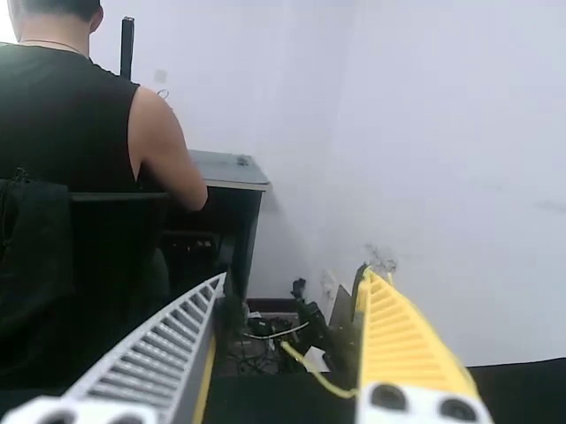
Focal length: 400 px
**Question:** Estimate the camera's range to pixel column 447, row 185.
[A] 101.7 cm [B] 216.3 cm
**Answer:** A

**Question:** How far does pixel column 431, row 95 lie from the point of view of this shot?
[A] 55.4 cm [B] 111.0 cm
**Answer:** B

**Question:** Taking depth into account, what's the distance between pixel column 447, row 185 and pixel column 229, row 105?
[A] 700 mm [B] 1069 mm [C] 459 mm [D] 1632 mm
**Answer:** B

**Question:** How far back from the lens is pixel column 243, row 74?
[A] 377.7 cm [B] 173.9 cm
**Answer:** B

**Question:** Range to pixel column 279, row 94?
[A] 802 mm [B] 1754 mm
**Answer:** B

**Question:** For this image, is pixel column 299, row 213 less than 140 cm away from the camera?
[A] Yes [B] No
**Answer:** B

